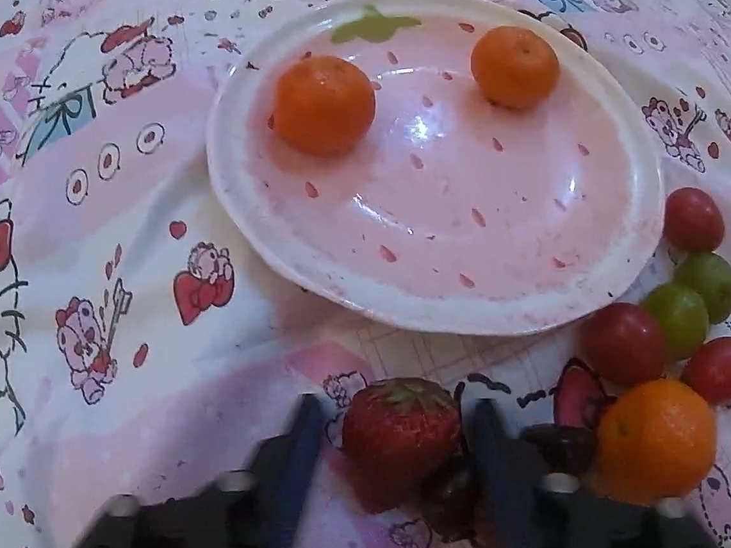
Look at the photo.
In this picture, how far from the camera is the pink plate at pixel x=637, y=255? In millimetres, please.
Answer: 128
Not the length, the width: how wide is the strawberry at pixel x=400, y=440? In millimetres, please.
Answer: 34
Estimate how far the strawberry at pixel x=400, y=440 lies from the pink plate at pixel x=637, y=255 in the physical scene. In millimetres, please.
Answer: 109
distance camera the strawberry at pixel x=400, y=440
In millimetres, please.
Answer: 100
